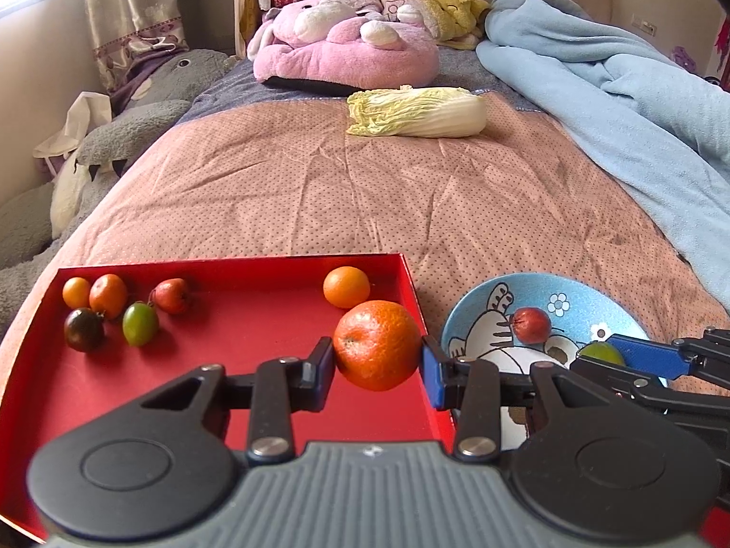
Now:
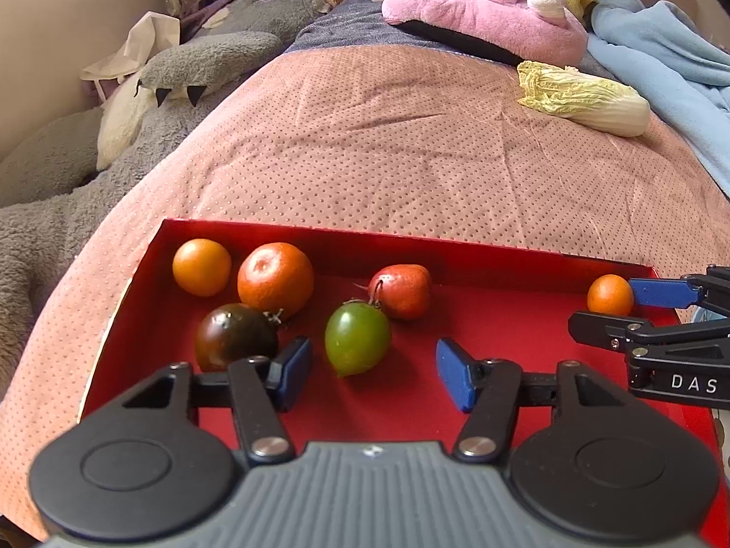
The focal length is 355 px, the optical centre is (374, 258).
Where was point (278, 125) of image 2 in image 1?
[140, 195]
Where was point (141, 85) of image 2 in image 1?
[77, 162]
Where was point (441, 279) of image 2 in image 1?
[205, 287]
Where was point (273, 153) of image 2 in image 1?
[133, 217]
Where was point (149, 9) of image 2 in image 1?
[83, 88]
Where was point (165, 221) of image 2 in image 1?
[59, 270]
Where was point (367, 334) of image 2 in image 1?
[138, 319]
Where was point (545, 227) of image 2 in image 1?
[315, 238]
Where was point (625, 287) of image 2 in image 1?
[355, 275]
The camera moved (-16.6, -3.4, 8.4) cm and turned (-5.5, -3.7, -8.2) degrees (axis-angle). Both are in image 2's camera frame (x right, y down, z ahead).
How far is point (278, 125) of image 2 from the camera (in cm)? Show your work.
Match in image 1: (140, 195)
Lens distortion: too large to triangulate
Estimated depth ~ 29.2 cm
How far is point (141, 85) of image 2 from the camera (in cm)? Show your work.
Match in image 1: (77, 162)
Lens distortion: too large to triangulate
Estimated depth ~ 57.6 cm
